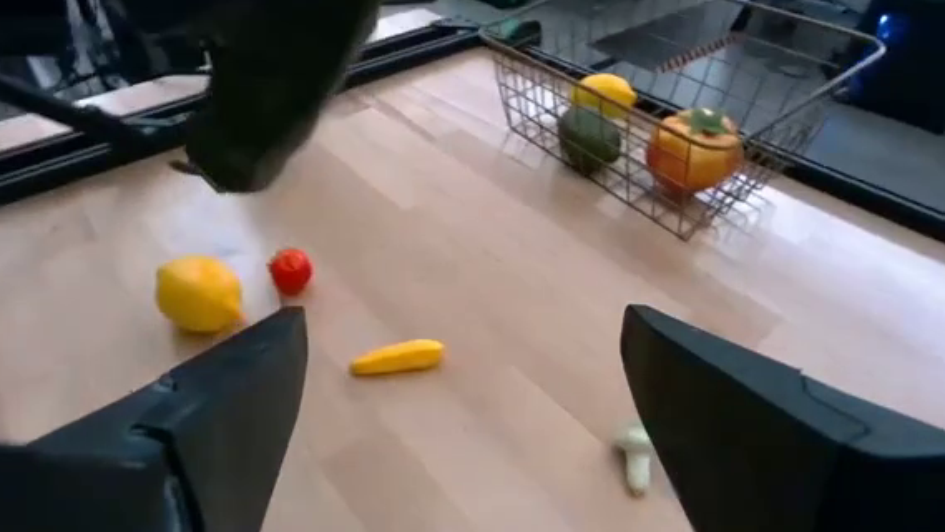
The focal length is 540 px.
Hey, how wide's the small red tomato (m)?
0.036 meters
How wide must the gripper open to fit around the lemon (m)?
0.059 meters
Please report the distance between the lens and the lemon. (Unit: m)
0.385 meters
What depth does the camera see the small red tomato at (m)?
0.426 meters
